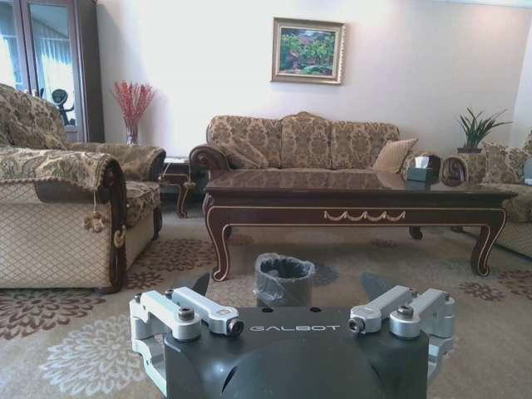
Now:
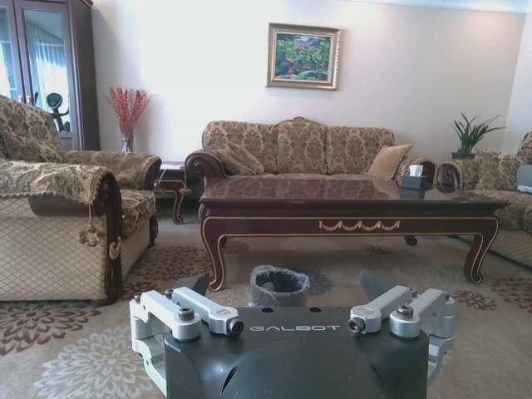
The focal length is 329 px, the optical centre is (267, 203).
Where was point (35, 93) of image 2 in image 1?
[40, 89]
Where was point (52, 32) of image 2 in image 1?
[58, 30]
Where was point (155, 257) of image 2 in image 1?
[159, 249]
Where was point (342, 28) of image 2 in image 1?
[347, 23]
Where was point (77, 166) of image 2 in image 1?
[82, 153]
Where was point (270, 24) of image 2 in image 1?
[275, 19]
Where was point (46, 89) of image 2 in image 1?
[52, 85]
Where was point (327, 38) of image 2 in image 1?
[332, 33]
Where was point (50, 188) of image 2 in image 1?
[55, 173]
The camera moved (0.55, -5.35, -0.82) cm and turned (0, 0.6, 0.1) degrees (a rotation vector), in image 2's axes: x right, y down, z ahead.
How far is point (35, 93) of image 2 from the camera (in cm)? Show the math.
In image 1: (40, 89)
Lens distortion: small
Without the rotation = (40, 89) rotated by (0, -0.6, -0.1) degrees = (35, 89)
Parallax in y = 89 - 93 = -4 px, too small to triangulate
Estimated depth ≈ 303.1 cm
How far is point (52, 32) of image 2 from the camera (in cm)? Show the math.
In image 1: (58, 30)
Lens distortion: small
Without the rotation = (58, 30) rotated by (0, -0.6, -0.1) degrees = (53, 29)
Parallax in y = 29 - 32 = -3 px, too small to triangulate
Estimated depth ≈ 296.1 cm
